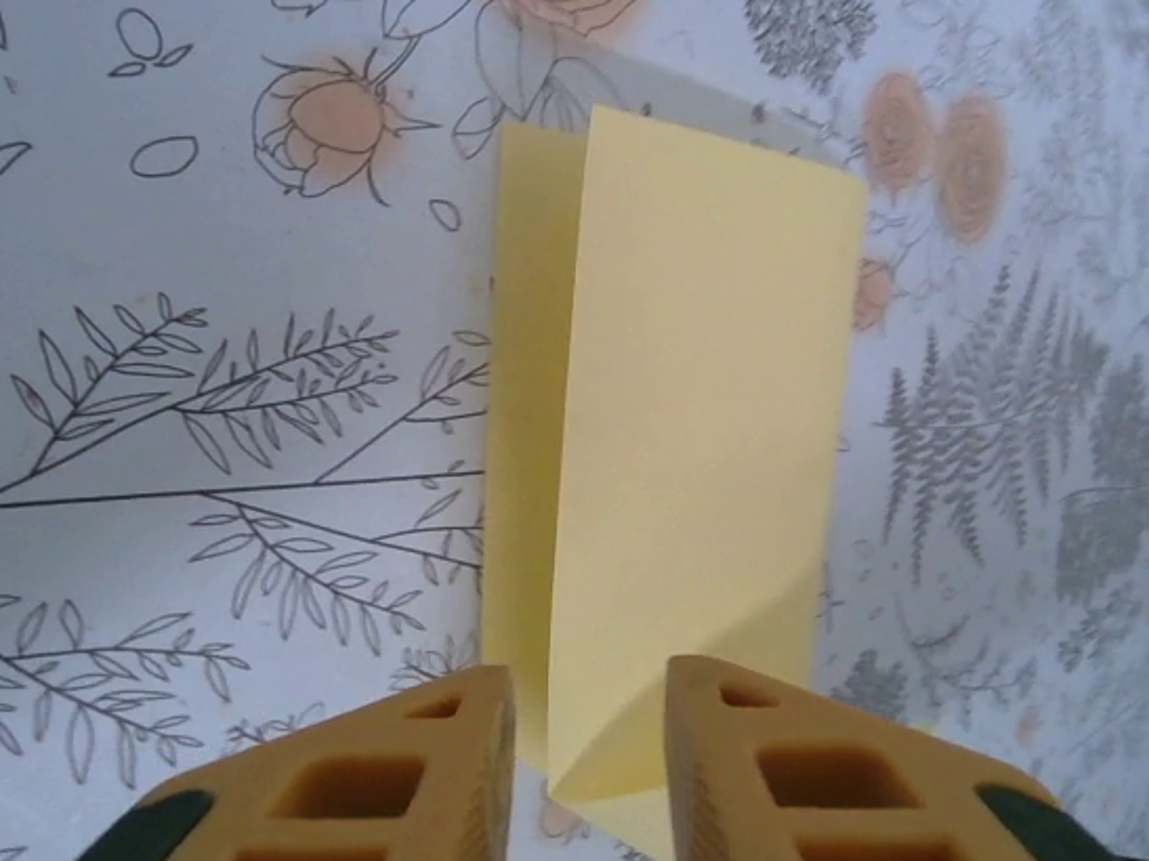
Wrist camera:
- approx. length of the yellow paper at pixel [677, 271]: 13.9 cm
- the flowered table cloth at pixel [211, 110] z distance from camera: 10.4 cm
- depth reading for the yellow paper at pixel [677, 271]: 14.1 cm
